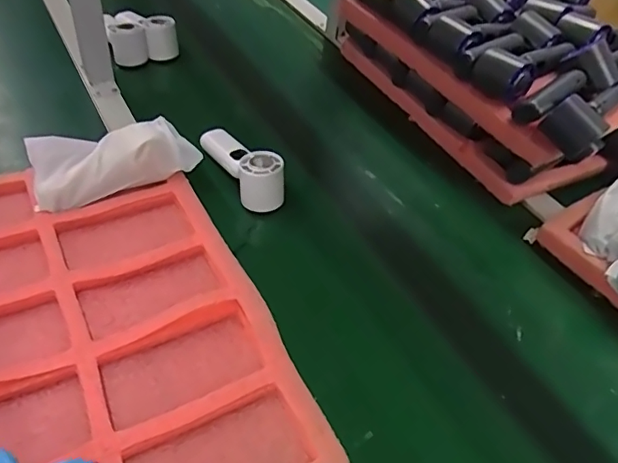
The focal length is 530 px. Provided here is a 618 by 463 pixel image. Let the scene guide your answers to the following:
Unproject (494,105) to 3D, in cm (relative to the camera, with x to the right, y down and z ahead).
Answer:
(23.9, -16.3, 70.4)

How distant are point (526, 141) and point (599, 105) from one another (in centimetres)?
8.8

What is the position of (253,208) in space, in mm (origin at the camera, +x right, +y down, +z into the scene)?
(-70, -28, 654)

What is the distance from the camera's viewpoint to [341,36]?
1018mm

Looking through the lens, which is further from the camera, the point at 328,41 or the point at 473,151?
the point at 328,41

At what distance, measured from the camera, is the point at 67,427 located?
432 millimetres

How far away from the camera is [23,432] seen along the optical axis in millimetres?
426

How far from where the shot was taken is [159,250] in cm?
55.4

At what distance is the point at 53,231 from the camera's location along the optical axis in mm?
554

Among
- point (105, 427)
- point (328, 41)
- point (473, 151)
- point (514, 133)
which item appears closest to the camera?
point (105, 427)

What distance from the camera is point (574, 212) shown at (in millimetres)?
673

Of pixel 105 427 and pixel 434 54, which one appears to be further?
pixel 434 54

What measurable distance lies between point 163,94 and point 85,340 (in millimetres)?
622

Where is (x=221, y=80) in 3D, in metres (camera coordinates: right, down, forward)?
(-0.177, -0.303, 1.055)

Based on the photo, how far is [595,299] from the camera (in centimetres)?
62.9

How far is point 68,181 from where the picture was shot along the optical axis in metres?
0.578

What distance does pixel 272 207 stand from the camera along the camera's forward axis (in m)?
0.652

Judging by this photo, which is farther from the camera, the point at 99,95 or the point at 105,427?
the point at 99,95

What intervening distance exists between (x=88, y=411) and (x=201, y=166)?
12.86 inches

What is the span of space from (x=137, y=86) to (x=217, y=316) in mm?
558

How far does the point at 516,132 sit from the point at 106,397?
564 millimetres

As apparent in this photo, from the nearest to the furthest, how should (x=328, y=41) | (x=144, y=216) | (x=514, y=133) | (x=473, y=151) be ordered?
(x=144, y=216) → (x=514, y=133) → (x=473, y=151) → (x=328, y=41)

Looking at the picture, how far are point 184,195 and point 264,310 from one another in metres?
0.192
